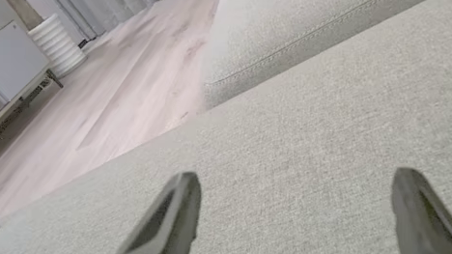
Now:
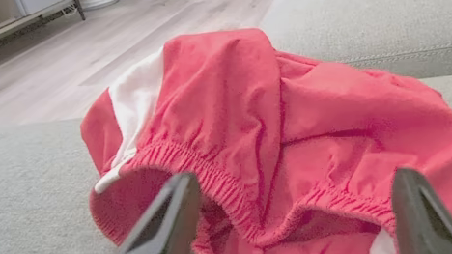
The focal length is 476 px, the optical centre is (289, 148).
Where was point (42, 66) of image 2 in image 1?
[37, 144]
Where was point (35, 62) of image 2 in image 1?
[30, 142]
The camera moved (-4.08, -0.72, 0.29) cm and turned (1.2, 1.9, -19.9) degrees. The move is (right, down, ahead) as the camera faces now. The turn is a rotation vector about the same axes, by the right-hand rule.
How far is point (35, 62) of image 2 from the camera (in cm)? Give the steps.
Same point in image 1: (30, 142)
Lens distortion: small
With the camera's turn undone = (30, 142) rotated by (-1.2, -1.9, 19.9) degrees = (26, 60)
Disparity in x = 26 - 35 = -9 px, too small to triangulate
Depth ≈ 230.4 cm
